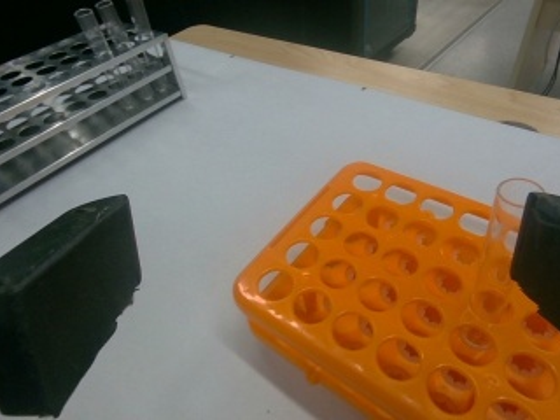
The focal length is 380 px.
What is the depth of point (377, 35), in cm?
168.1
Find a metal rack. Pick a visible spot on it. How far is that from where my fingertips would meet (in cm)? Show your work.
Where the fingertips would meet: at (327, 231), depth ≈ 11.2 cm
Metal rack: at (18, 119), depth ≈ 33.2 cm
Ahead = object depth - fingertip depth = 33.2 - 11.2 = 22.0 cm
Right of the fingertips ≈ -25.4 cm
Down from the fingertips ≈ -8.6 cm
Total distance = √(ahead² + right² + down²) = √(22.0² + (-25.4)² + (-8.6)²) = 34.7 cm
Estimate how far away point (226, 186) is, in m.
0.32
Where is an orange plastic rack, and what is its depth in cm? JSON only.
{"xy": [352, 291], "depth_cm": 18.3}
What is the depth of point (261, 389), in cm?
20.3
